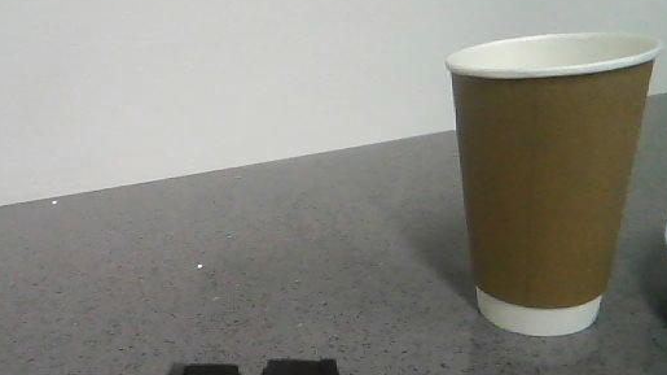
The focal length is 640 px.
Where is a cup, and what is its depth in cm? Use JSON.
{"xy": [549, 105], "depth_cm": 26.1}
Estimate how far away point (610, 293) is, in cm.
34.2
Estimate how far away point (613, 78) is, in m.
0.253
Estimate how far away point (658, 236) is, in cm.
39.3
